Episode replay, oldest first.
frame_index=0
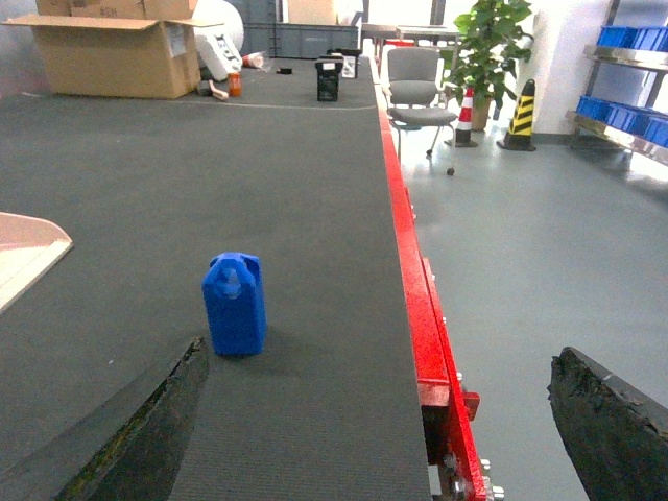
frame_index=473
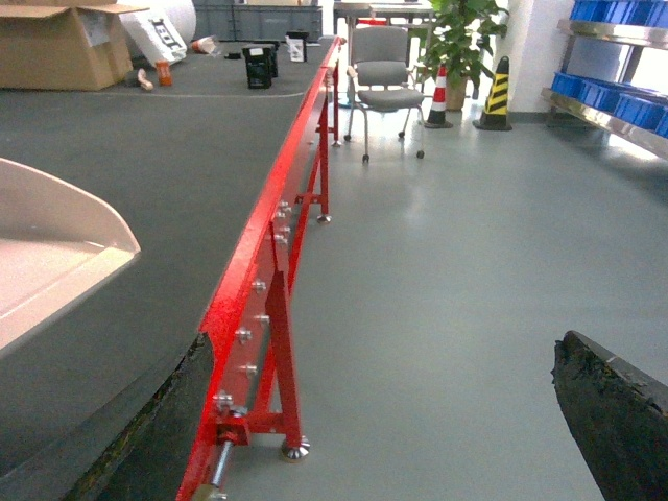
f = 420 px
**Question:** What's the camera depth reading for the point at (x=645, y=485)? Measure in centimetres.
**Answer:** ~7 centimetres

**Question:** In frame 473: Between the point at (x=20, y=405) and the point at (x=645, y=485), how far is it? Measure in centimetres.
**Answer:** ~44 centimetres

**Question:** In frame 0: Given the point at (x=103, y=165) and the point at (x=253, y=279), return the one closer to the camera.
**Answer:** the point at (x=253, y=279)

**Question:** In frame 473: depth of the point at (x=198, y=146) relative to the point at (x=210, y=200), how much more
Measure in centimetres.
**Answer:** ~25 centimetres

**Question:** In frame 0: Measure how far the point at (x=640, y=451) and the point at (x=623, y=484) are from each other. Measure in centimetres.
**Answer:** ~1 centimetre

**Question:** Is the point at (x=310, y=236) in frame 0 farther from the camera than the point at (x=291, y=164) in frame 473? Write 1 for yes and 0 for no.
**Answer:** 0

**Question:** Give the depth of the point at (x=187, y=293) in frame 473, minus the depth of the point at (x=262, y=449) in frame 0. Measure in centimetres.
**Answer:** 18 centimetres

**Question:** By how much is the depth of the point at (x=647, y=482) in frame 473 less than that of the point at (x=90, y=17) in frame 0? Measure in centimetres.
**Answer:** 133 centimetres

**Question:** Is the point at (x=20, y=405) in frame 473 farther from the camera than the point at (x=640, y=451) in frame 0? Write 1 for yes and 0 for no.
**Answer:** 1

